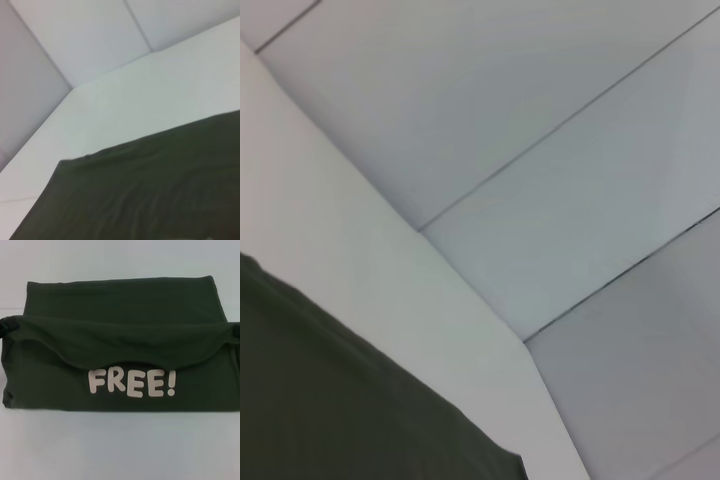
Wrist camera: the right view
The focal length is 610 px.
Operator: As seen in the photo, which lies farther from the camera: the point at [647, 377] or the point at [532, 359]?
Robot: It would be the point at [532, 359].
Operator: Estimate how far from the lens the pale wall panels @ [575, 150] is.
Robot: Depth: 1016 mm.
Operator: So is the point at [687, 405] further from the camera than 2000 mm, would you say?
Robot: no
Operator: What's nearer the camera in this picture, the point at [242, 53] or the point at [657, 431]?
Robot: I'd say the point at [242, 53].
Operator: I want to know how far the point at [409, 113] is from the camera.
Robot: Maybe 923 mm.
